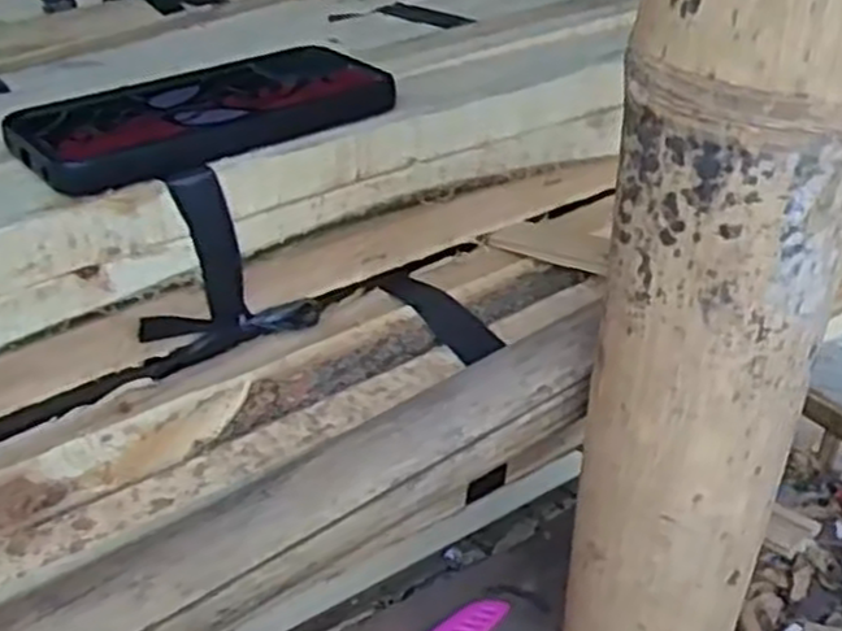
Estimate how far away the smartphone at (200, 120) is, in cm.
45.0
